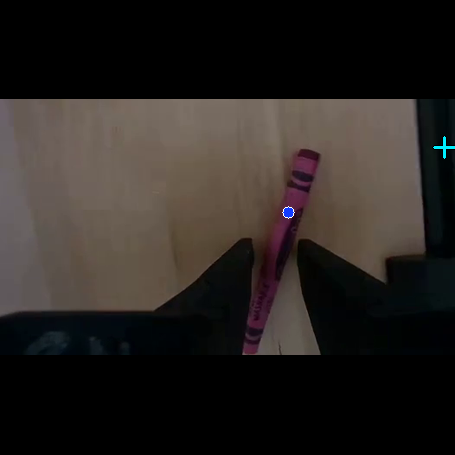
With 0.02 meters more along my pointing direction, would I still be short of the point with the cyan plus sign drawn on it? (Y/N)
N
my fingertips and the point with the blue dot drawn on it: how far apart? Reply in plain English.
It's 0.020 meters.
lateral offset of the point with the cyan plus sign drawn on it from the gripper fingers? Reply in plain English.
Just about 0.063 meters right.
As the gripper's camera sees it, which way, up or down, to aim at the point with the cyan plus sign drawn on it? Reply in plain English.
Up.
